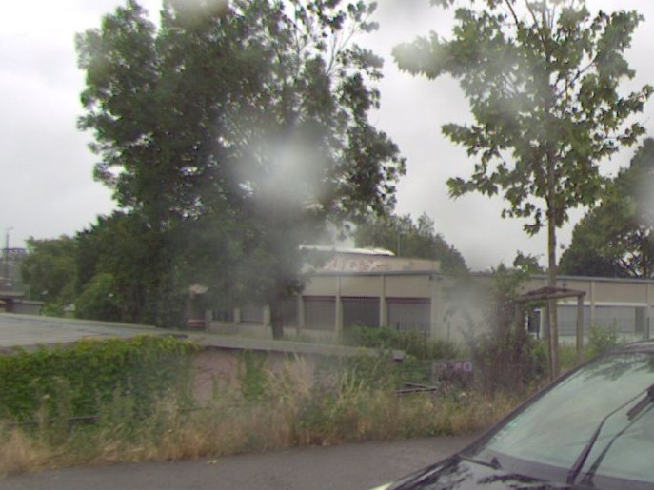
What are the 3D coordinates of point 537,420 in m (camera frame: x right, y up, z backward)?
(0.87, -0.70, -3.82)

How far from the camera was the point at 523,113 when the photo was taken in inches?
449

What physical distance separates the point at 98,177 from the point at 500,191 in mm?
26491

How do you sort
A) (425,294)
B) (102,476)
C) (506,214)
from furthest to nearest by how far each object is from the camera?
1. (425,294)
2. (506,214)
3. (102,476)

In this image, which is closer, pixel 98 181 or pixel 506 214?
pixel 506 214

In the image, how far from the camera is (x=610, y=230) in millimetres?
74243

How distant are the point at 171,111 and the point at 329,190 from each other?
322 inches

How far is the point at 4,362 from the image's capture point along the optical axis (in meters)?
19.0

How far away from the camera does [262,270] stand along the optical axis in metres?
36.5

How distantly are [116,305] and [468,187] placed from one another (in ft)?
147

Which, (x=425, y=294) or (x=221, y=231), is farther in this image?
(x=425, y=294)

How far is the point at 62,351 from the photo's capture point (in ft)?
63.9

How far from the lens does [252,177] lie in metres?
34.7

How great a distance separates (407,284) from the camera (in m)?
49.0

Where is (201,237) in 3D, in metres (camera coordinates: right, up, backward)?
(-4.07, 0.22, -33.73)

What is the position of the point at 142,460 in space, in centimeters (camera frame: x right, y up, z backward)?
(-148, -171, -820)

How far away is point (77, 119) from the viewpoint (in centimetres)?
3558

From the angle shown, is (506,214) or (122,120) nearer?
(506,214)

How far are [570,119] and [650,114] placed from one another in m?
1.17

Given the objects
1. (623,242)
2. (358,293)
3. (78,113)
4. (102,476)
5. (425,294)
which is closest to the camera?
(102,476)

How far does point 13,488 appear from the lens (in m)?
7.16

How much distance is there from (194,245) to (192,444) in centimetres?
2559

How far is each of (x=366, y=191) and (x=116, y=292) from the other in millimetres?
21362
